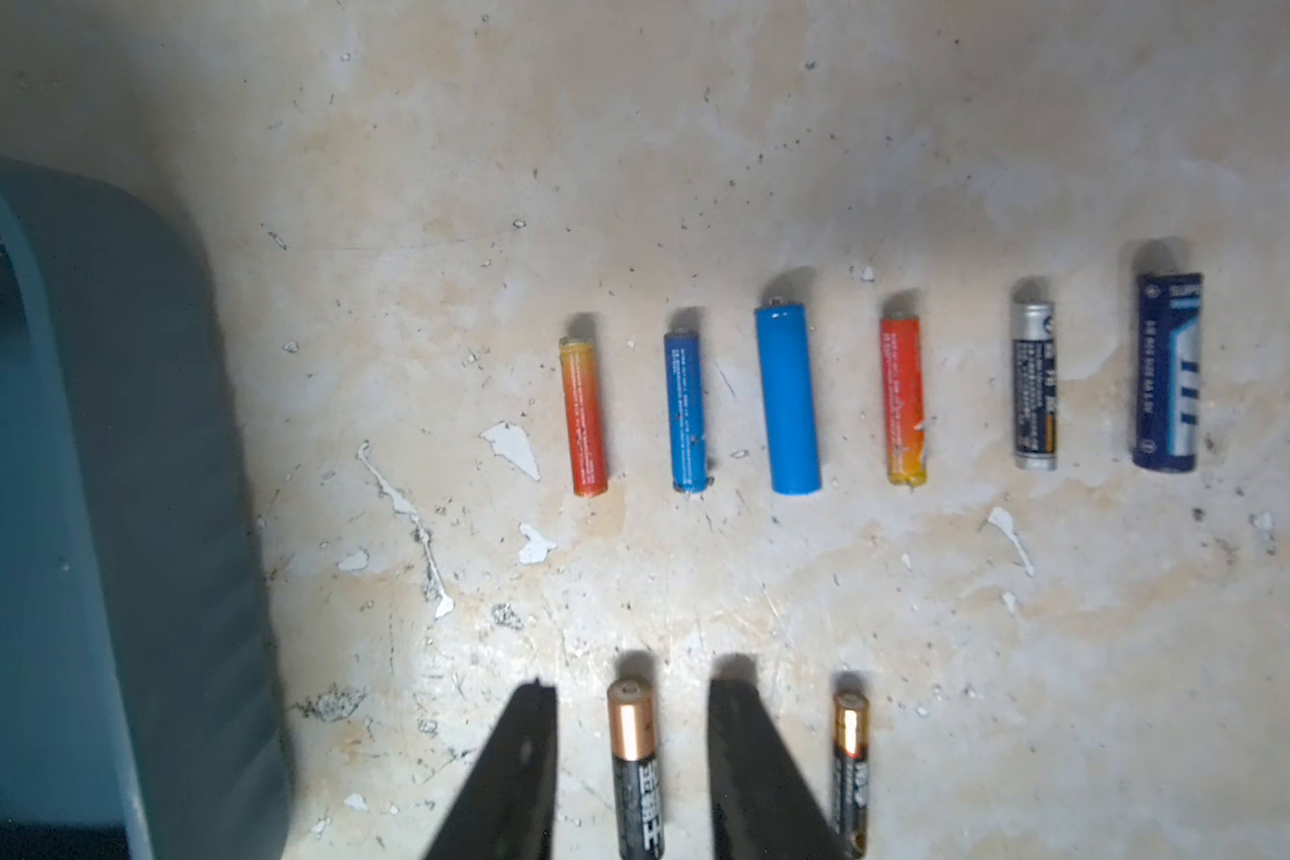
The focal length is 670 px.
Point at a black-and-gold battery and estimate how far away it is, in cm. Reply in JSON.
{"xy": [631, 699], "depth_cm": 19.3}
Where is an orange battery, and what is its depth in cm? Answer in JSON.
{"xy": [895, 328], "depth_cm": 17.8}
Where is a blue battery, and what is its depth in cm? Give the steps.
Pixel: (777, 320)
Endpoints: (779, 303), (796, 493)
Size in pixels = sqrt((796 - 779)^2 + (493 - 303)^2) = 191 px
Actual size ≈ 4.9 cm
Distance = focal length * actual size / size in pixels = 670 * 4.9 / 191 = 17.2 cm
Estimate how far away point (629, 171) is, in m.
0.193
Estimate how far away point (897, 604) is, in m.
0.193
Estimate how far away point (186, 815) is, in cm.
15.9
